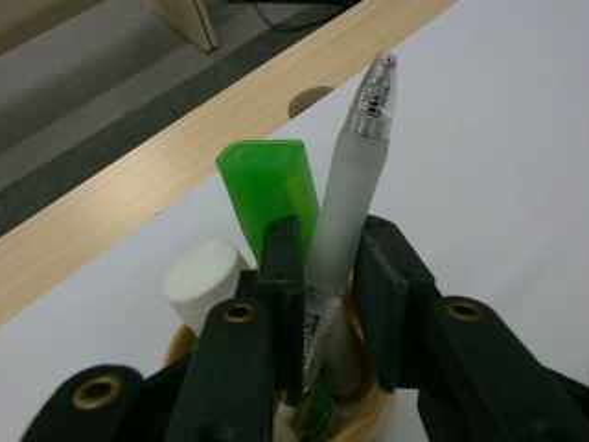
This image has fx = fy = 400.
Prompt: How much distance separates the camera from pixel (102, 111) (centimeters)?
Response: about 152.2 cm

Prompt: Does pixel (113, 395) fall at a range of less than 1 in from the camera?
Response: no

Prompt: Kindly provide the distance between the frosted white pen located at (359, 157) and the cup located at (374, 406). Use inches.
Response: about 2.5 in

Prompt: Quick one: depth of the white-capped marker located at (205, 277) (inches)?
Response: about 4.8 in

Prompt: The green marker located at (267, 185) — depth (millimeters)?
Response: about 93 mm

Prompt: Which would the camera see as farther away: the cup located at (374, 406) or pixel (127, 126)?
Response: pixel (127, 126)

